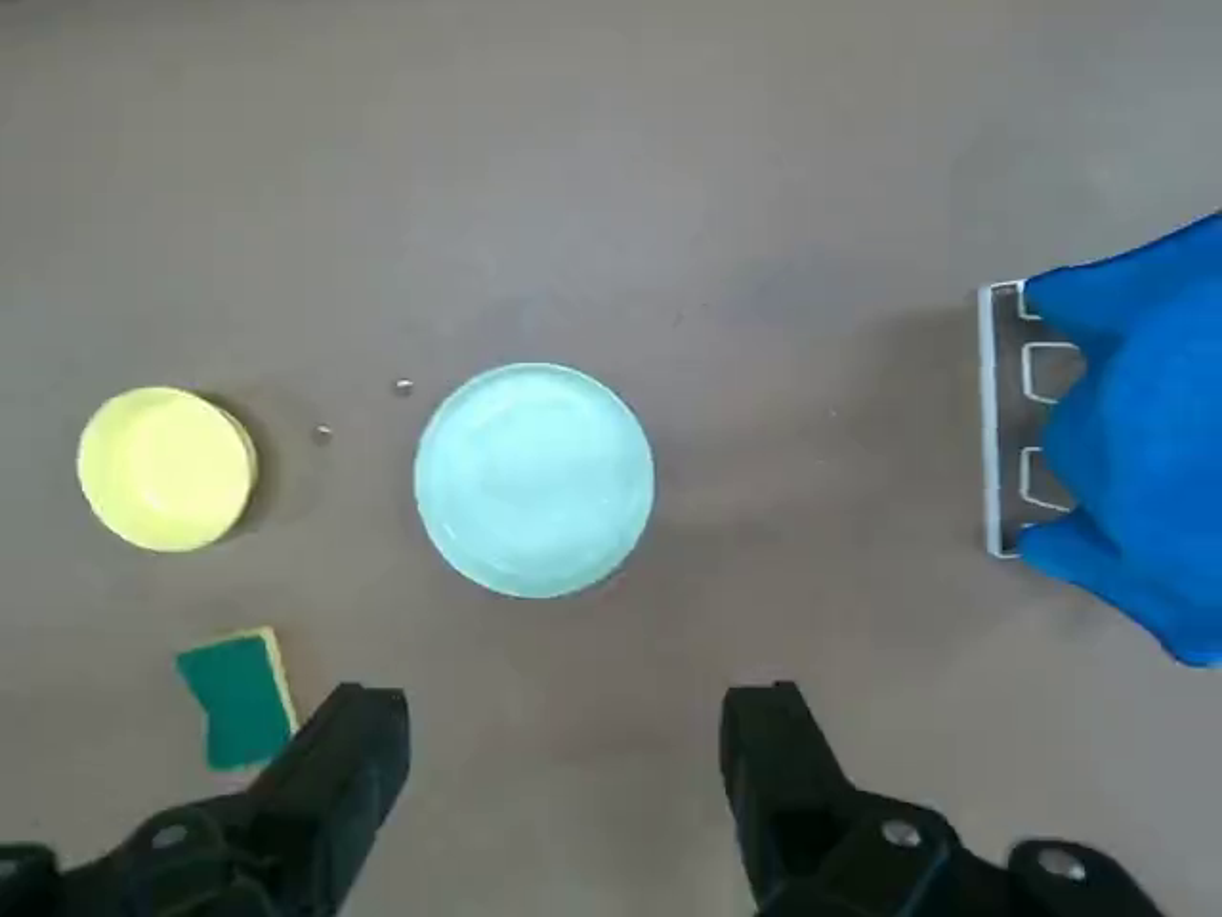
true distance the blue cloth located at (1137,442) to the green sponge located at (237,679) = 661 mm
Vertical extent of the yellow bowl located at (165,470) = 44 mm
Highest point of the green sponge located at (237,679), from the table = 21 mm
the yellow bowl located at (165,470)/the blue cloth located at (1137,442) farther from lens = The yellow bowl
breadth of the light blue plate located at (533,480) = 185 mm
